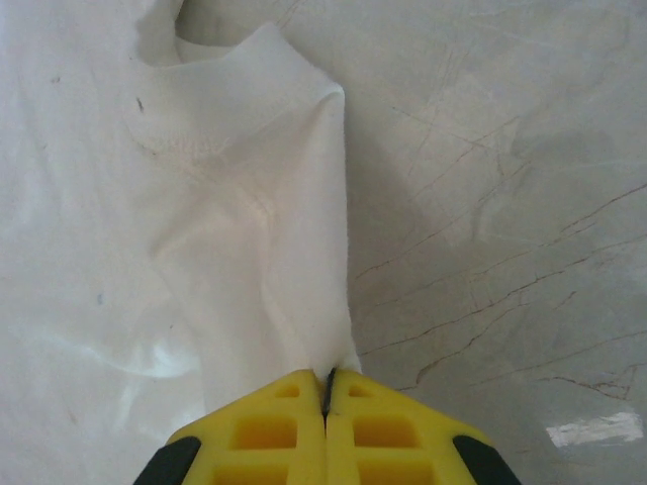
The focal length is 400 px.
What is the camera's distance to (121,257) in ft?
0.655

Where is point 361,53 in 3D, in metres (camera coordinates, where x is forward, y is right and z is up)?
(0.127, 0.014, 0.061)

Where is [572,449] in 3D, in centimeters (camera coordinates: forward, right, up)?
(11.5, 7.4, -6.0)

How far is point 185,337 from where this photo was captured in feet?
0.599

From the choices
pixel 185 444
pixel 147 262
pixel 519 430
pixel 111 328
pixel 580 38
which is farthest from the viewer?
pixel 111 328

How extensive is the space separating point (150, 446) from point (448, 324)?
0.176 metres

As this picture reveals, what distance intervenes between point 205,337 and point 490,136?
0.443ft

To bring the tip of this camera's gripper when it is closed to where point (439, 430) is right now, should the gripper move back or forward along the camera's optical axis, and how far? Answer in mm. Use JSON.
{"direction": "back", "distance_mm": 28}

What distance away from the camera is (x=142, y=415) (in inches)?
8.24

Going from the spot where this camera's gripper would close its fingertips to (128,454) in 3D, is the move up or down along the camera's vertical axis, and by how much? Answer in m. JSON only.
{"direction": "down", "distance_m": 0.084}

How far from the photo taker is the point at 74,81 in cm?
19.9

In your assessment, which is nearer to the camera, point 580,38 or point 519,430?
point 580,38

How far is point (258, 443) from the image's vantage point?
7.3 centimetres

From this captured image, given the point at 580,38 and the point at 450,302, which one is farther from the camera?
the point at 450,302

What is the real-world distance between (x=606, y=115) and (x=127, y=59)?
0.173 m

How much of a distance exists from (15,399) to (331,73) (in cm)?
31.3

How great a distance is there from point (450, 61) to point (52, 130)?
0.683ft

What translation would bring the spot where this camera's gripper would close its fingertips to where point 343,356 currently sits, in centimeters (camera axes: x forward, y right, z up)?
(1.1, 0.5, 0.6)

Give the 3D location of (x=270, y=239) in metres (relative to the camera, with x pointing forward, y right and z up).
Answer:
(0.150, -0.018, 0.001)

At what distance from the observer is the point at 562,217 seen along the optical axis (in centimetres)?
10.8

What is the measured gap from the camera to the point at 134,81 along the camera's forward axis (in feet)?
0.534

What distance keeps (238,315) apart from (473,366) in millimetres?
90

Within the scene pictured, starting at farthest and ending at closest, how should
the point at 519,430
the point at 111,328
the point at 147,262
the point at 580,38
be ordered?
the point at 111,328
the point at 147,262
the point at 519,430
the point at 580,38

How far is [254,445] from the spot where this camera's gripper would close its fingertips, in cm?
2.4

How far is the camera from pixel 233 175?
6.12 inches

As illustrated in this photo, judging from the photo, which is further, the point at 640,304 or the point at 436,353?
the point at 436,353

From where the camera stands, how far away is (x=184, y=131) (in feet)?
0.510
